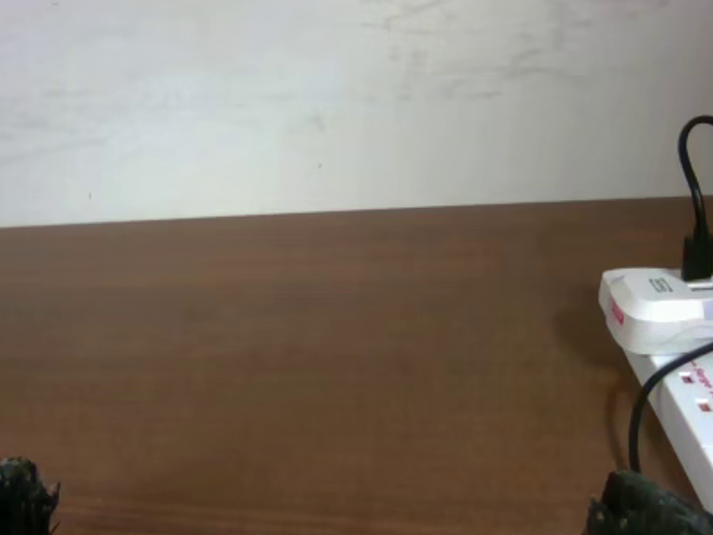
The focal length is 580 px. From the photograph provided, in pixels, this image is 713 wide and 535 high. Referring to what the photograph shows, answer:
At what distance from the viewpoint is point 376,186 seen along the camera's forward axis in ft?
2.00

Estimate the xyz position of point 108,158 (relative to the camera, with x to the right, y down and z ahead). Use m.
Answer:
(-0.266, -0.117, 0.608)

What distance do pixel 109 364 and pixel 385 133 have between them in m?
0.34

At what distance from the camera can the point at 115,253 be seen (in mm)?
574

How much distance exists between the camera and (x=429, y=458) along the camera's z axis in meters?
0.32

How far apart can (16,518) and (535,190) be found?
22.97 inches

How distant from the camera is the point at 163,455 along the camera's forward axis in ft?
1.07

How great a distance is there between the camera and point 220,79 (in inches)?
22.29

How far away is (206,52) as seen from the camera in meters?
0.56

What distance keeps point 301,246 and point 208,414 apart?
23.4 centimetres

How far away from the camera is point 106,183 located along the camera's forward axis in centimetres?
62.3

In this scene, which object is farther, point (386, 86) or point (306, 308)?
point (386, 86)

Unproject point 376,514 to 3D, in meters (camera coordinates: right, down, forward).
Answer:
(0.010, 0.123, 0.286)

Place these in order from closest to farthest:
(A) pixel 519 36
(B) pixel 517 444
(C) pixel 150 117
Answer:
(B) pixel 517 444
(A) pixel 519 36
(C) pixel 150 117

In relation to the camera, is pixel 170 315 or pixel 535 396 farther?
pixel 170 315

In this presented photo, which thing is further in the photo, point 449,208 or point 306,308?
point 449,208

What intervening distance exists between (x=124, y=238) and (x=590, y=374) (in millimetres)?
468

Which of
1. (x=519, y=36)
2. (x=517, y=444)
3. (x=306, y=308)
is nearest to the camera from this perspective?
(x=517, y=444)

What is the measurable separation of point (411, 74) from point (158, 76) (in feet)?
0.82

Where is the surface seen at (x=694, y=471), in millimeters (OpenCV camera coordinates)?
(162, 98, 283)

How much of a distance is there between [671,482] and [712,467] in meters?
0.03

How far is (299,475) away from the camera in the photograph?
0.31m

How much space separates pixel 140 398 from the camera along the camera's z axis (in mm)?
374
